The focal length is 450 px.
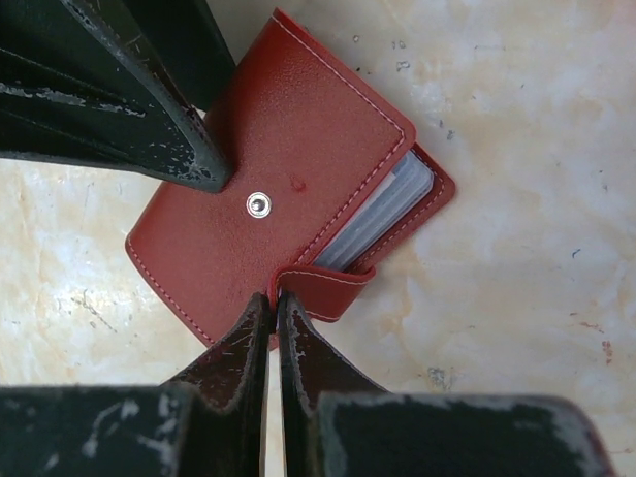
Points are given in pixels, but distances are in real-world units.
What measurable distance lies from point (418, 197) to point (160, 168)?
0.085 metres

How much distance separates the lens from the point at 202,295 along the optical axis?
16.0 centimetres

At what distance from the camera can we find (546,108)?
144 mm

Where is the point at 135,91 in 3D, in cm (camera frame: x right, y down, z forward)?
(-4.9, -4.0, 11.8)

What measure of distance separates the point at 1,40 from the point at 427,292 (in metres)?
0.152

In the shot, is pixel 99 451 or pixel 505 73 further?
pixel 505 73

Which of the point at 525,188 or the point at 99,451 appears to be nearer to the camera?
the point at 99,451

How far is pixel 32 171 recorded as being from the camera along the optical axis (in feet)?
0.715

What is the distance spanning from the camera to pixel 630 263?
146 millimetres

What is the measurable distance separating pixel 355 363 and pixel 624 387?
3.60 inches

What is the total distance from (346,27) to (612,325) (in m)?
0.134

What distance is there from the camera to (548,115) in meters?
0.144

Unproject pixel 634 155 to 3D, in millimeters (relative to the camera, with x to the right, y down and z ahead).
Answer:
(95, -25, 139)

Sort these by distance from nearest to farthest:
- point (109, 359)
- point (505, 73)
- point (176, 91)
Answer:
point (176, 91), point (505, 73), point (109, 359)

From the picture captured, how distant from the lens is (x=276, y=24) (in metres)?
0.138

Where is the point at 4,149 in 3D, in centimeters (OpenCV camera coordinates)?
(-8.8, -2.5, 11.9)

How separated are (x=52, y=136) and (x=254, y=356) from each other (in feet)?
0.303

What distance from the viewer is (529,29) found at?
141mm

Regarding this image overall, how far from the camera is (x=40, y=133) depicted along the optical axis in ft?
0.410

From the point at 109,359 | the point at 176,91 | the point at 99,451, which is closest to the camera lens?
the point at 99,451

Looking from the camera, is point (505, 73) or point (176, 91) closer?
point (176, 91)

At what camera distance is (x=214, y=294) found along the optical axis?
0.158 m

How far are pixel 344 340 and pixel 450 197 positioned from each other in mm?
71
